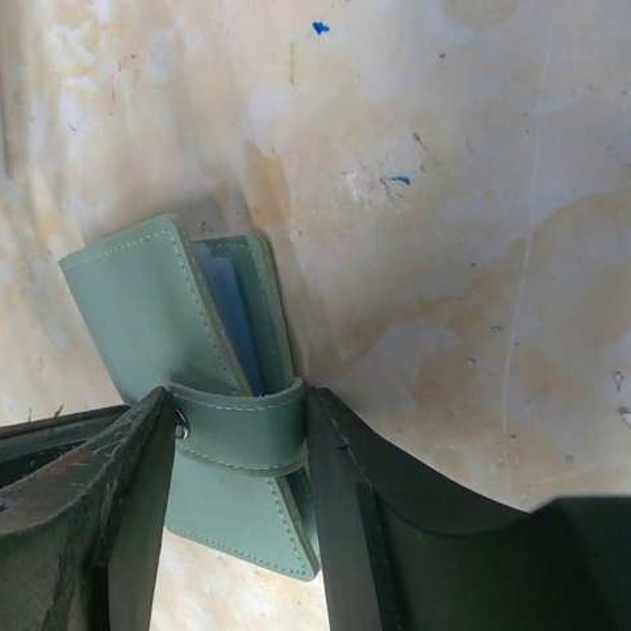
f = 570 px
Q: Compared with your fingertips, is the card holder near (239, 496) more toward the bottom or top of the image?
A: Bottom.
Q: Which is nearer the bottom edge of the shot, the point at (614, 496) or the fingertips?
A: The point at (614, 496).
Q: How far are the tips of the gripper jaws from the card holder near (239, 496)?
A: 2.9 cm.
